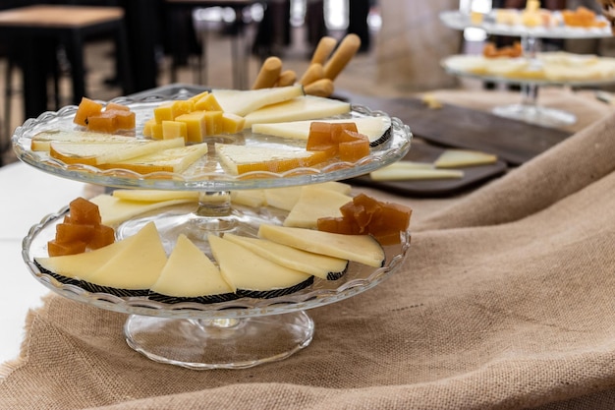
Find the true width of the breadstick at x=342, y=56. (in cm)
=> 1.7 cm
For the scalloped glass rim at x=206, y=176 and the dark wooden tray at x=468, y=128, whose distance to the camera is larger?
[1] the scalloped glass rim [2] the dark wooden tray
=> 2
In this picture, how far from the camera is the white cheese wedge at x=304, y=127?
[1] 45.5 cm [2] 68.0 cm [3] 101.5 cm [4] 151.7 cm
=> 3
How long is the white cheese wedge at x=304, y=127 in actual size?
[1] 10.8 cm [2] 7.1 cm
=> 1
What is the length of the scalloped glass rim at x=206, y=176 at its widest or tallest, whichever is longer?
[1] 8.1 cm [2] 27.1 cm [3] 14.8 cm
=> 2
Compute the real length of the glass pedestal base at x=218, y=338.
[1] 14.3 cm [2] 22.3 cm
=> 1
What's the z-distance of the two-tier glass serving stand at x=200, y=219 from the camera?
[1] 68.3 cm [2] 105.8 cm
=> 2
